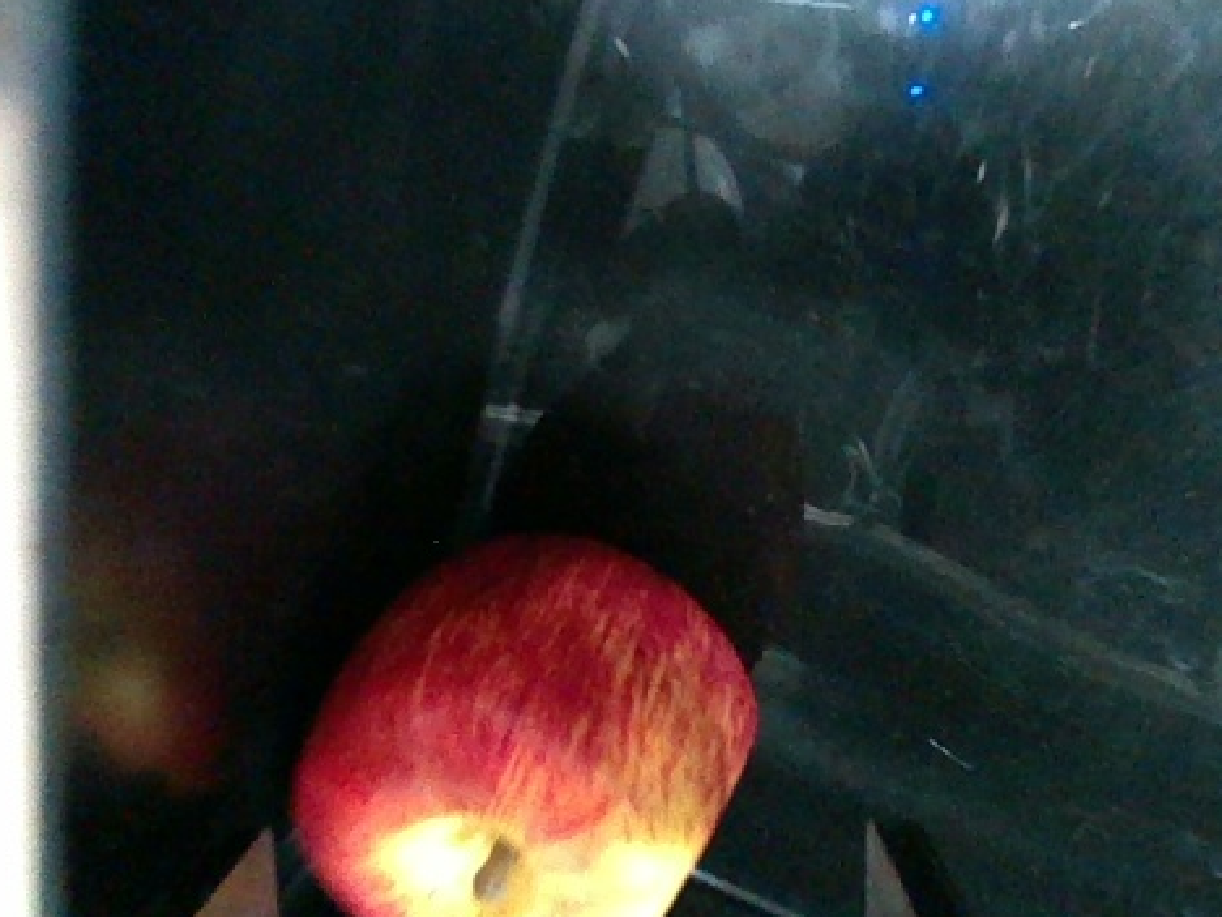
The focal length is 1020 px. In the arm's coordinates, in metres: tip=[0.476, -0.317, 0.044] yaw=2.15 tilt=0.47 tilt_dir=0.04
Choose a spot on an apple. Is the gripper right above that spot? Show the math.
Apple: pixel (528, 764)
Spot straight below the gripper: (576, 846)
Offset right in the picture ≈ -0.005 m
Offset up in the picture ≈ 0.022 m
Picture right, in the arm's axes = (cos(yaw), sin(yaw)) = (cos(2.15), sin(2.15)) = (-0.547, 0.837)
Picture up, in the arm's axes = (-sin(yaw), cos(yaw)) = (-0.837, -0.547)
Move = offset right × picture right + offset up × picture up = -0.005 × (-0.547, 0.837) + 0.022 × (-0.837, -0.547) = (-0.016, -0.016) m
Target = tip + move = (0.476, -0.317) + (-0.016, -0.016) = (0.460, -0.333) m
Distance to move = √((-0.016)² + (-0.016)²) = 0.023 m
Lined up (within 0.02 m)? 0.023 ≥ 0.02, so no
